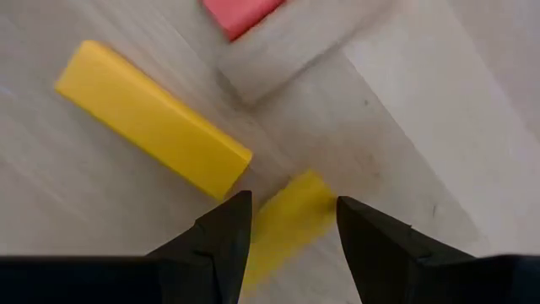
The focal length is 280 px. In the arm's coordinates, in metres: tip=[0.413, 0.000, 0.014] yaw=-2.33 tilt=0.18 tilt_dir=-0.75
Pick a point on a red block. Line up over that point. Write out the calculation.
Red block: pixel (239, 13)
Where the gripper would land: (296, 194)
Error right in the image ≈ -0.024 m
Error up in the image ≈ 0.073 m
Image right, in the arm's axes = (cos(yaw), sin(yaw)) = (cos(-2.33), sin(-2.33)) = (-0.688, -0.725)
Image up, in the arm's axes = (-sin(yaw), cos(yaw)) = (0.725, -0.688)
Move = error right × image right + error up × image up = -0.024 × (-0.688, -0.725) + 0.073 × (0.725, -0.688) = (0.069, -0.033) m
Goal = tip + move = (0.413, 0.000) + (0.069, -0.033) = (0.482, -0.033) m
Length of the move = √(0.069² + (-0.033)²) = 0.076 m
Lined up before moving (within 0.02 m)? 0.076 ≥ 0.02, so no
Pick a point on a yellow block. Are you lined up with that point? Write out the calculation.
Yellow block: pixel (102, 83)
Where the gripper would land: (296, 194)
Error right in the image ≈ -0.077 m
Error up in the image ≈ 0.047 m
Image right, in the arm's axes = (cos(yaw), sin(yaw)) = (cos(-2.33), sin(-2.33)) = (-0.688, -0.725)
Image up, in the arm's axes = (-sin(yaw), cos(yaw)) = (0.725, -0.688)
Move = error right × image right + error up × image up = -0.077 × (-0.688, -0.725) + 0.047 × (0.725, -0.688) = (0.087, 0.023) m
Goal = tip + move = (0.413, 0.000) + (0.087, 0.023) = (0.500, 0.023) m
Length of the move = √(0.087² + 0.023²) = 0.090 m
Lined up (within 0.02 m)? 0.090 ≥ 0.02, so no
